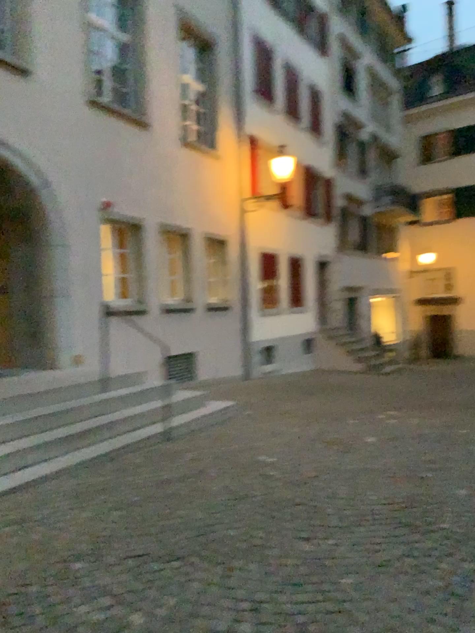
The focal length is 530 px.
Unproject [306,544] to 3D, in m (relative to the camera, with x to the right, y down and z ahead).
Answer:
(0.43, 1.44, 3.24)

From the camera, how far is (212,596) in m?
2.62

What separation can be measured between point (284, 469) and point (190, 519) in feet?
4.50

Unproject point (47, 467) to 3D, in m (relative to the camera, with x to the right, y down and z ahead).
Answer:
(-1.57, 1.31, 4.39)

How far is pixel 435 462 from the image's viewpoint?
491cm

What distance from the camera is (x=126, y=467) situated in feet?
15.1

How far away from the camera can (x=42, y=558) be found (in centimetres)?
293

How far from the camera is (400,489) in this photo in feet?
13.9

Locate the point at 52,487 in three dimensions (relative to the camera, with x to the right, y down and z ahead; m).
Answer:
(-1.41, 1.36, 4.05)

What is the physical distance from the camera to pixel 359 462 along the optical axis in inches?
195

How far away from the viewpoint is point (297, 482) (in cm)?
440

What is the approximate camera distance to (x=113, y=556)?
2992 millimetres

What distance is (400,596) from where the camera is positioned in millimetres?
2668

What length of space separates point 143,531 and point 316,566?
3.62 feet
